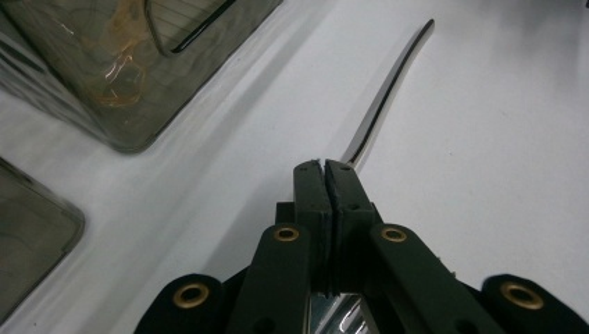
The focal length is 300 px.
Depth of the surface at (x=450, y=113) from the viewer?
Roughly 16.9 cm from the viewpoint.
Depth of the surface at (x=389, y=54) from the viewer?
Roughly 18.6 cm from the viewpoint.
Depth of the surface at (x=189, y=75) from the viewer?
Roughly 14.2 cm from the viewpoint.
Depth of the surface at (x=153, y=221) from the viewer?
Roughly 12.4 cm from the viewpoint.
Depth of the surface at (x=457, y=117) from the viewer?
Roughly 16.8 cm from the viewpoint.
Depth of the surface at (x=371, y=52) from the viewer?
Roughly 18.5 cm from the viewpoint.
